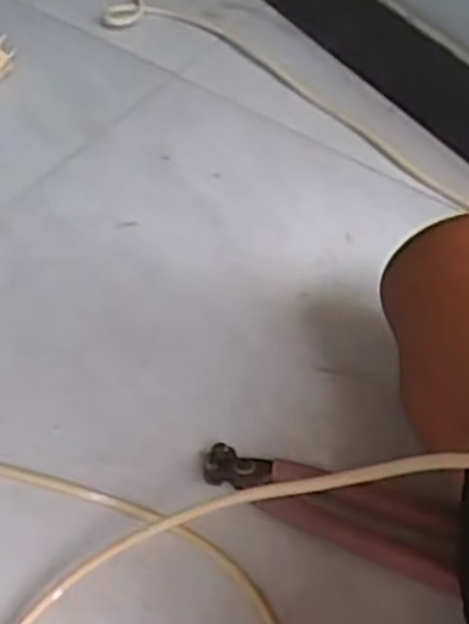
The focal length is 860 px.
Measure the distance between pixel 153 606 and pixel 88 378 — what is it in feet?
0.63

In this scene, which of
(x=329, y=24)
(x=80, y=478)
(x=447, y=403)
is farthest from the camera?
(x=329, y=24)

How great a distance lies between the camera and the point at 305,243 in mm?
721

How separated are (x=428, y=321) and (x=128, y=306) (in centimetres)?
28.5

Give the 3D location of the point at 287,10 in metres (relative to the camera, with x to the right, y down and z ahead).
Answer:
(0.054, -0.306, 0.922)

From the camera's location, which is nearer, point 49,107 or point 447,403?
point 447,403

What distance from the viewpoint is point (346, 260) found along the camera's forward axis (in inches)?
27.79

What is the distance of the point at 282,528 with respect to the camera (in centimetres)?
54.5

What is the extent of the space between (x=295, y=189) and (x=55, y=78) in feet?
0.99

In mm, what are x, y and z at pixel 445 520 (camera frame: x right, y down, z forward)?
(134, 133, 536)

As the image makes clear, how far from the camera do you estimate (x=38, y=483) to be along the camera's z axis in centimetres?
58.4

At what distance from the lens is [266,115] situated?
83.9 cm

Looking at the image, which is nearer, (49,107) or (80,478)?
(80,478)

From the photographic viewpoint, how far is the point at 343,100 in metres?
0.84

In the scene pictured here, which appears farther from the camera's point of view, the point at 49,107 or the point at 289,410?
the point at 49,107

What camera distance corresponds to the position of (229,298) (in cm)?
69.6

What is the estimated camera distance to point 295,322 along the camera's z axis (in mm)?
676

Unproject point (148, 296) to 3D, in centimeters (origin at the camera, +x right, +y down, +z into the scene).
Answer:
(-6.9, -1.1, 69.9)

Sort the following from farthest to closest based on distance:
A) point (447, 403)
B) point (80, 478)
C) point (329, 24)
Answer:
point (329, 24)
point (80, 478)
point (447, 403)

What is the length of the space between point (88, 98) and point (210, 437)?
1.361ft

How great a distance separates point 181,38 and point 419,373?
551 millimetres

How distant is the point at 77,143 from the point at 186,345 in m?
0.26

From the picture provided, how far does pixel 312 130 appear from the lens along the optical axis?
817 mm
